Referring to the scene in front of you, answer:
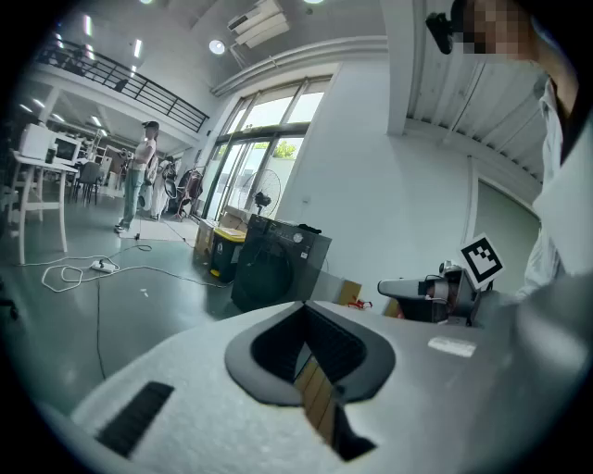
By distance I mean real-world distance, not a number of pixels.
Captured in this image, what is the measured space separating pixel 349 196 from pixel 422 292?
1576 mm

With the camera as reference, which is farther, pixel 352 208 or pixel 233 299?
pixel 352 208

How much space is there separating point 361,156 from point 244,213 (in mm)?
1804

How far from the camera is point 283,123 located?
2.456 metres

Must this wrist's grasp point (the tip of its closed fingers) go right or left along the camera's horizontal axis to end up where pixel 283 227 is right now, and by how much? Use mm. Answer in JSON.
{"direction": "left", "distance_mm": 131}

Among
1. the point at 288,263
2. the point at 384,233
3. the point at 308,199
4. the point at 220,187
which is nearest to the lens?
the point at 288,263

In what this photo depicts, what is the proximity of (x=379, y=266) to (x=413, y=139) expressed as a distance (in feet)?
5.441

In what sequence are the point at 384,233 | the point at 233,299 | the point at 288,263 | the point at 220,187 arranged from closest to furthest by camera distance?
the point at 288,263, the point at 233,299, the point at 384,233, the point at 220,187

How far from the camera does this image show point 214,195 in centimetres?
327.1

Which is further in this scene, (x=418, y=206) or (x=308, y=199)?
(x=308, y=199)

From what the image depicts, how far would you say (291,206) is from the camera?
6.235 ft

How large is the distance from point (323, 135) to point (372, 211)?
1.331 metres

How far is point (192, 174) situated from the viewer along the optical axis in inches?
119.43

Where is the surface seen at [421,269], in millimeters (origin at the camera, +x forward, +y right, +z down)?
(1183, 1278, 370)

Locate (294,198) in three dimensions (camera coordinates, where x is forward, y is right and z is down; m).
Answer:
(1.893, -0.084, -0.507)

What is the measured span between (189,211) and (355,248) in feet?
14.767

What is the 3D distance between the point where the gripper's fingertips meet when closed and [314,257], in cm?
92.5

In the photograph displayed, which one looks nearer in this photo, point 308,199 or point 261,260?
point 261,260

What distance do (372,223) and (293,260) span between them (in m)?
1.040

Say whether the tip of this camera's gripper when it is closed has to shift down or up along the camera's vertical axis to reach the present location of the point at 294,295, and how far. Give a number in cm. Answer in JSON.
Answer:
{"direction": "down", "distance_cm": 37.2}

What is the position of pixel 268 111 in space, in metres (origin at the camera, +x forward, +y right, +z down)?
(2.839, -0.822, -3.179)

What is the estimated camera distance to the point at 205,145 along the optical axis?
3.398m

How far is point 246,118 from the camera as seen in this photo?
3.179 m

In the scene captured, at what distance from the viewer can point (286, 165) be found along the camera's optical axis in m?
2.428

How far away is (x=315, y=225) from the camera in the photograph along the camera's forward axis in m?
1.731

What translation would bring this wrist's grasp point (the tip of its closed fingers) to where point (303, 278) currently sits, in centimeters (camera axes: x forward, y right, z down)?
(83.5, 1.4, 24.8)

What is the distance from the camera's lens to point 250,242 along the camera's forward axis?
3.536 feet
